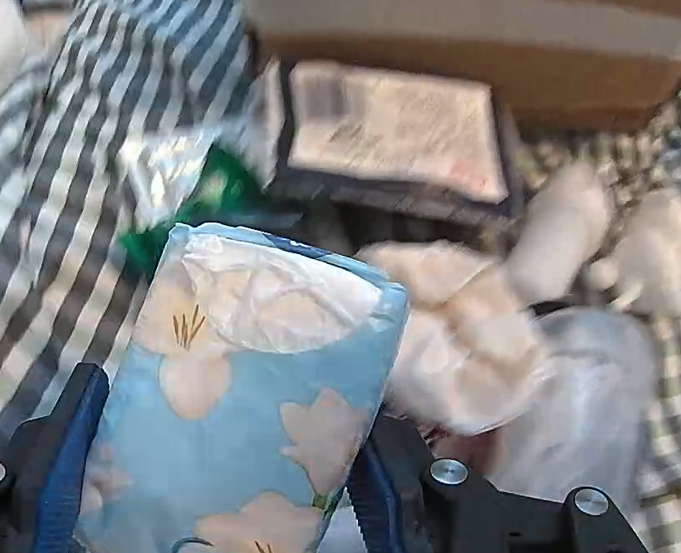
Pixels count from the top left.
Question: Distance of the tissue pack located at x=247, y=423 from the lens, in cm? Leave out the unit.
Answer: 8.7

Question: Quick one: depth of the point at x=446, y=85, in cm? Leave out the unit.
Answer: 26.9

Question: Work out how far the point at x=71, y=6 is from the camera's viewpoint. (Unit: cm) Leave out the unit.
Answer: 41.2

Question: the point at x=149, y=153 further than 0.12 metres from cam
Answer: Yes

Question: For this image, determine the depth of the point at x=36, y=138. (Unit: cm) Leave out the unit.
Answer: 24.2

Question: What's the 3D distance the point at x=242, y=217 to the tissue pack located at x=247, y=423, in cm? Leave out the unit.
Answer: 17.2

